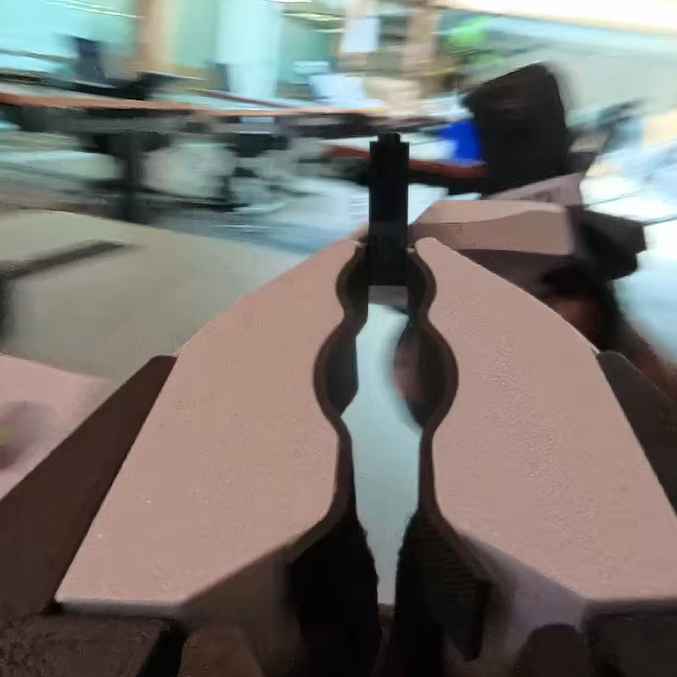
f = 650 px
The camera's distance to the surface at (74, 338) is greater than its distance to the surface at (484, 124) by 21.2 centimeters.
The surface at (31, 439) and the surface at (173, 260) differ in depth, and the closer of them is the surface at (31, 439).
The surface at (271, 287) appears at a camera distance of 11.1 centimeters.
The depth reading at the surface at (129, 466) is 8.1 centimeters.
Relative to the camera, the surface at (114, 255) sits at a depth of 70.2 centimeters.
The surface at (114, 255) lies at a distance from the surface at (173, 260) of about 6.0 centimeters.
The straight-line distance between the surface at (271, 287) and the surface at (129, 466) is 4.1 centimeters.
